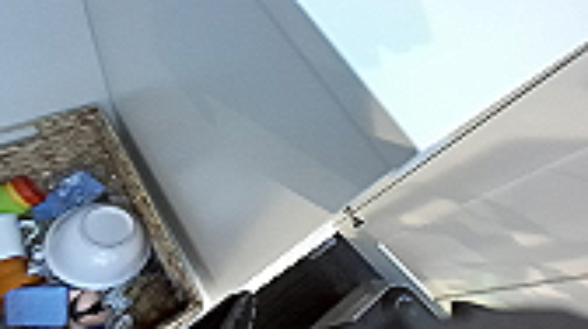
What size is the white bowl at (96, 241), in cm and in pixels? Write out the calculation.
Real size ≈ 16.0 cm
Edge pixels: (96, 204), (96, 288)
Size in the image = 288 - 204 = 84 px
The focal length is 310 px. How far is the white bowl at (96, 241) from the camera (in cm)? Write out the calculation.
Depth = focal length * real size / size in the image = 310 * 16.0 / 84 = 59.0 cm
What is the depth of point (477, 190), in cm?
53.8
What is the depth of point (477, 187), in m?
0.534
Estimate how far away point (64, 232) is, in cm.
59.6
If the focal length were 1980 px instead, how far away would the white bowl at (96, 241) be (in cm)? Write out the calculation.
Depth = focal length * real size / size in the image = 1980 * 16.0 / 84 = 377.1 cm
